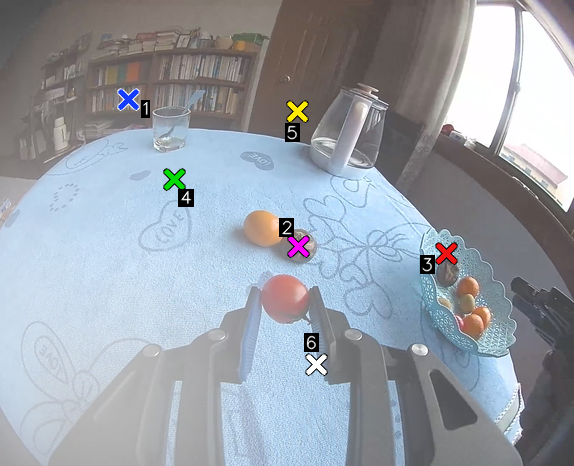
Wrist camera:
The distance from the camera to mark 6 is 6 in.
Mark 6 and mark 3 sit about 11 in from each other.
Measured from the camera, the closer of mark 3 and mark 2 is mark 2.
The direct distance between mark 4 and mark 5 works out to 65 in.
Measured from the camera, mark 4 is 11 in away.
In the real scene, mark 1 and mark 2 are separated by 81 in, point to point.
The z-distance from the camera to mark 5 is 64 in.
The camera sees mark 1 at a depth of 49 in.
